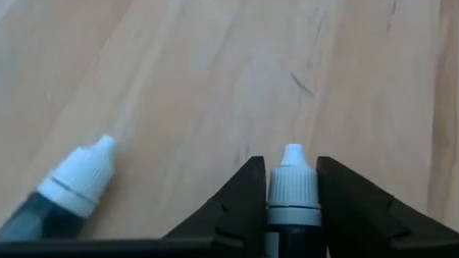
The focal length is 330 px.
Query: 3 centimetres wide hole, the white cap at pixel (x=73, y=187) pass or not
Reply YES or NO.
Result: YES
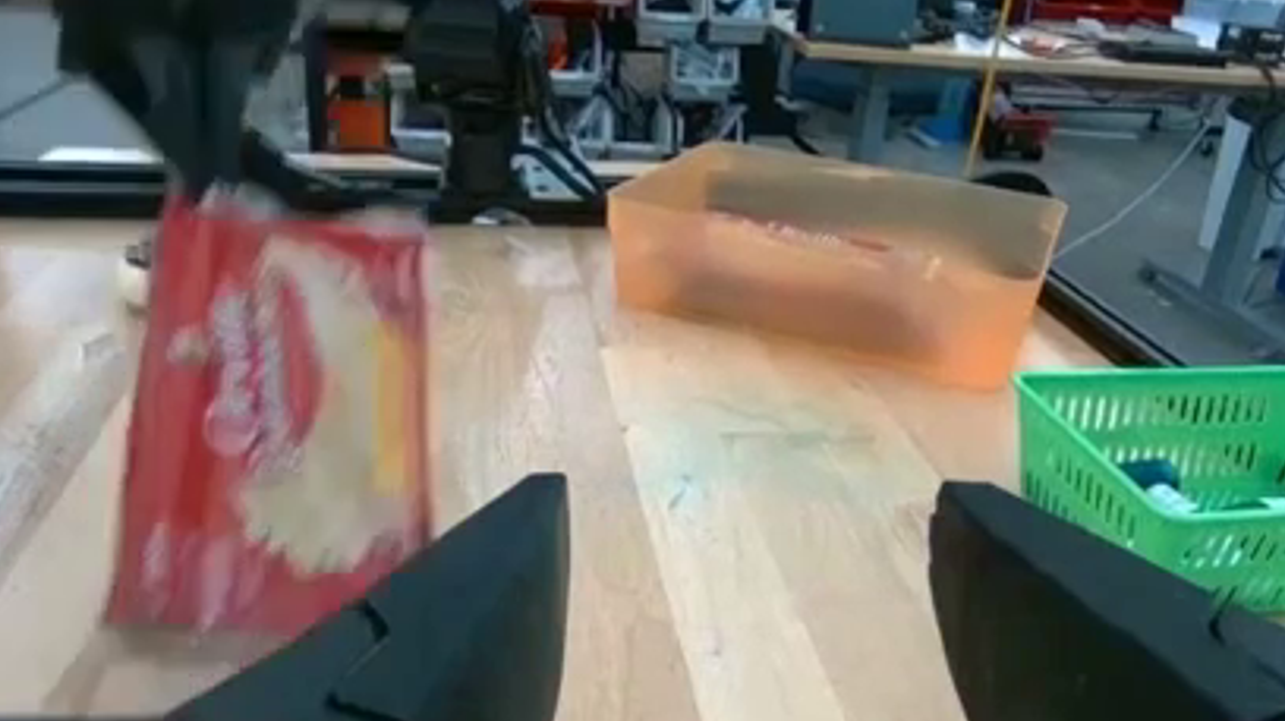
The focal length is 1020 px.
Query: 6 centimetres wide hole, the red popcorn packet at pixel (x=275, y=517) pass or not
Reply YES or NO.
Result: NO
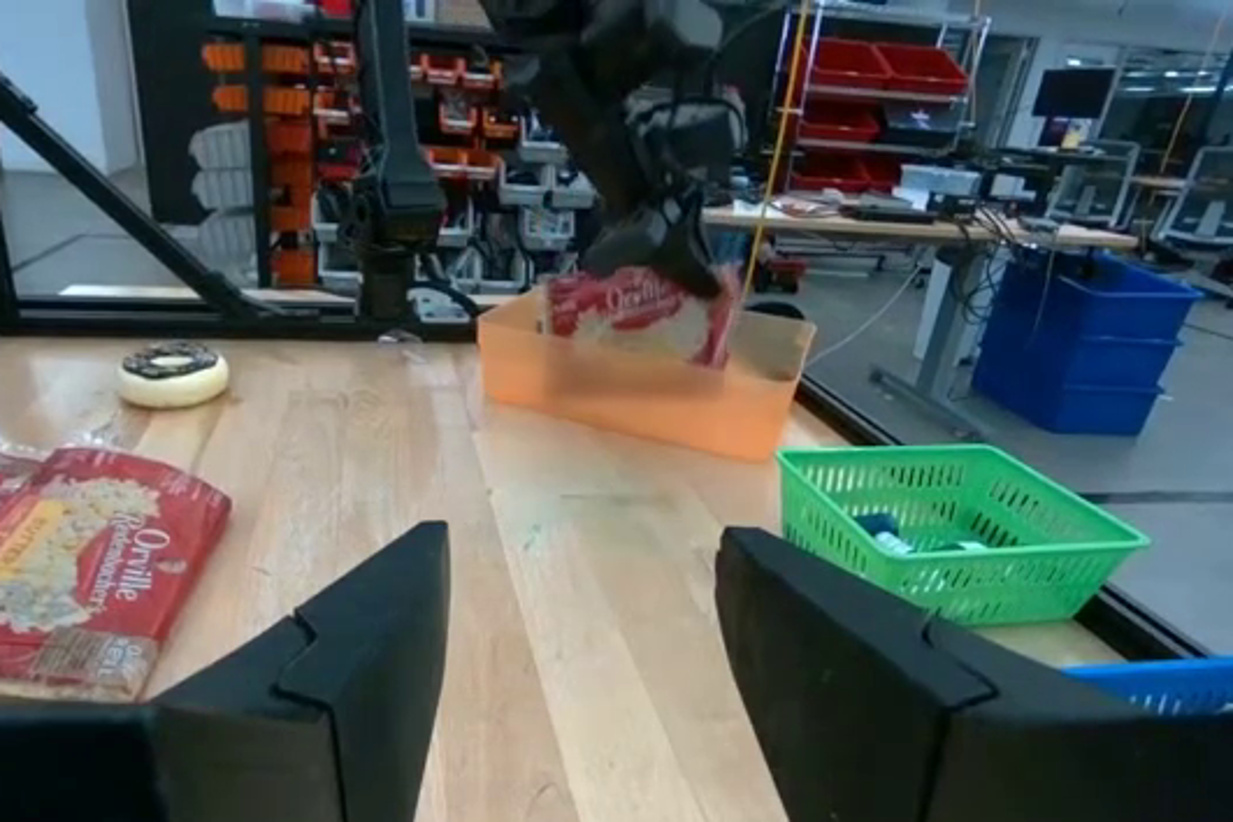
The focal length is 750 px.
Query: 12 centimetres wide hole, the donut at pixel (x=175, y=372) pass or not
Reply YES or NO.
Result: YES
